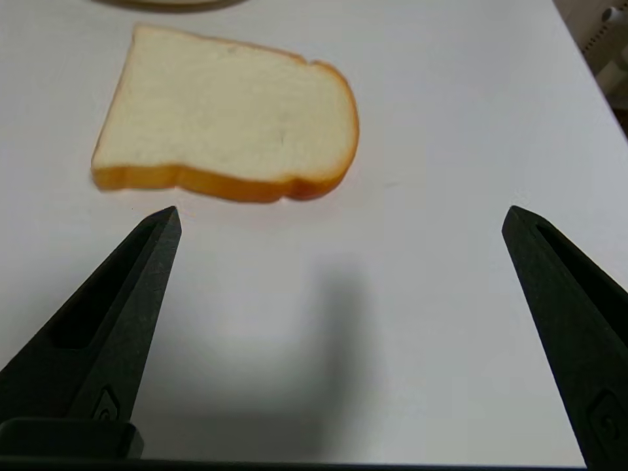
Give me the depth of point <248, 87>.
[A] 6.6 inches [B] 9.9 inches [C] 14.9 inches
B
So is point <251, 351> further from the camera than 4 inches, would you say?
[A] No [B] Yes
B
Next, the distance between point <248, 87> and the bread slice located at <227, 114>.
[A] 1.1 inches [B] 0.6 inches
A
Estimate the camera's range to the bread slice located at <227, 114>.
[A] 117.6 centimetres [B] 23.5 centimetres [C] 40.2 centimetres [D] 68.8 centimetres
B
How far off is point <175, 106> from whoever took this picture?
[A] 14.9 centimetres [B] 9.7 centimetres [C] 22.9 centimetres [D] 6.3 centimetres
C
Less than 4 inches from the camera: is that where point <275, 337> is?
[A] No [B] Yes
A
